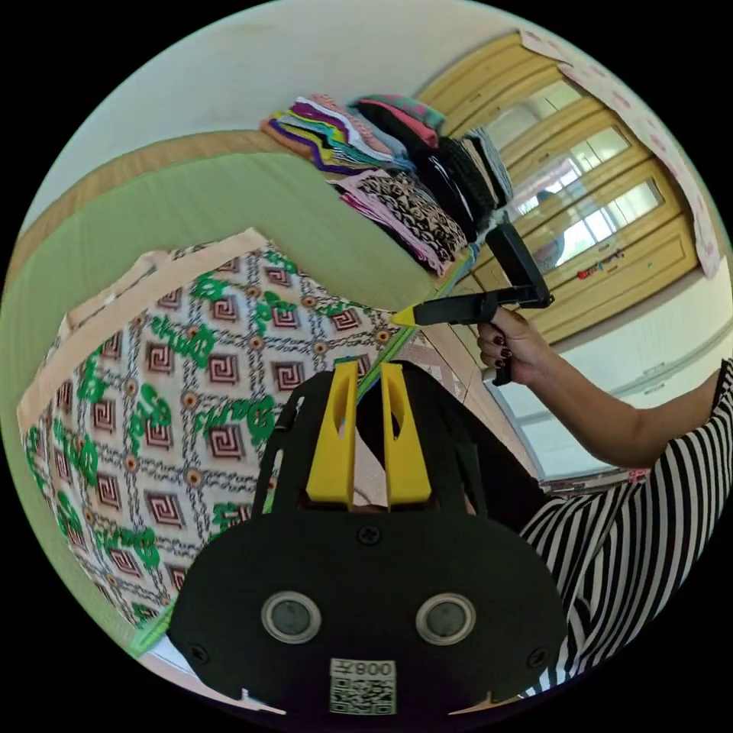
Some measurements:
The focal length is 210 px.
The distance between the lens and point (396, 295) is 78 cm.
